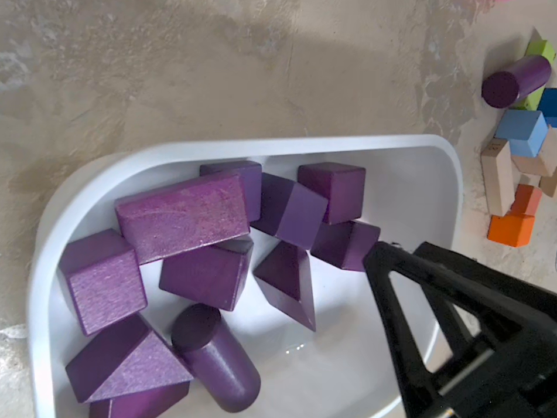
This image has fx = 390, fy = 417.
<question>Depth comparison between the surface at column 36, row 171 and the surface at column 256, row 106: which is farther?
A: the surface at column 256, row 106
B: the surface at column 36, row 171</question>
<answer>A</answer>
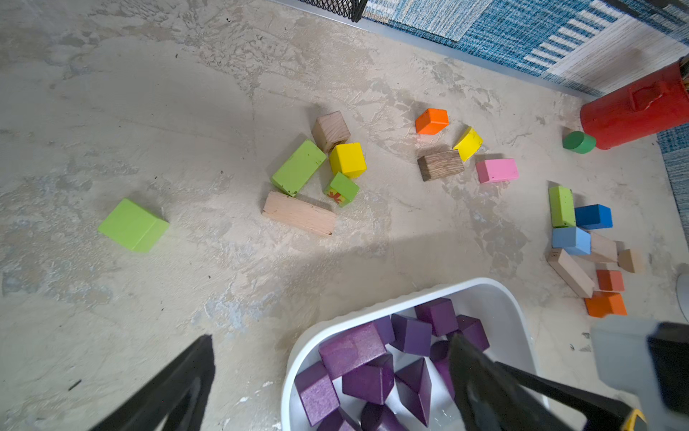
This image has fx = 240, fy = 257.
<question>Depth comparison between the surface at column 151, row 131 and the surface at column 580, row 374: which is farther?
A: the surface at column 580, row 374
B: the surface at column 151, row 131</question>
<answer>A</answer>
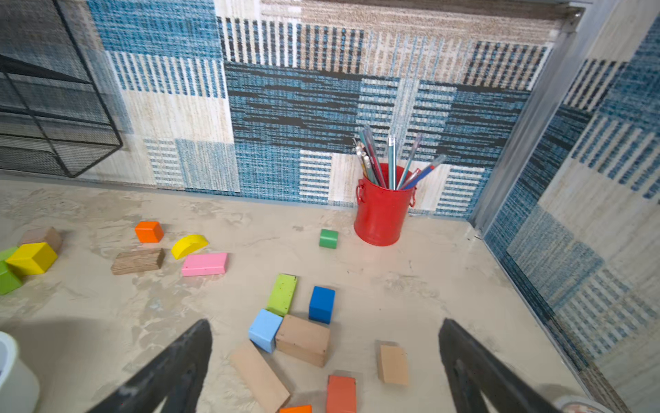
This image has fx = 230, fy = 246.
<question>Depth comparison between the surface at column 490, row 392 and the surface at column 447, row 186: which is farther?
A: the surface at column 490, row 392
B: the surface at column 447, row 186</question>
<answer>B</answer>
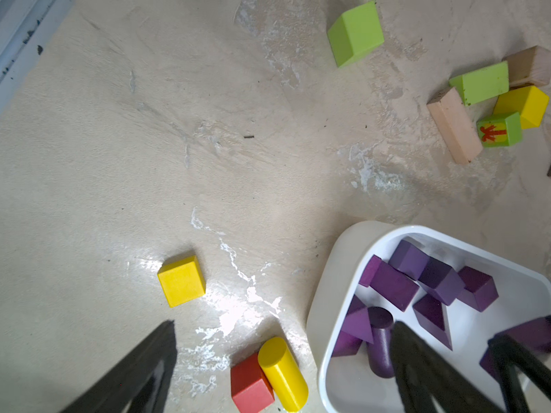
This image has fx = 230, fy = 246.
<question>Depth comparison between the surface at column 151, row 118 and the surface at column 510, row 295: which is farther?
A: the surface at column 510, row 295
B: the surface at column 151, row 118</question>
<answer>A</answer>
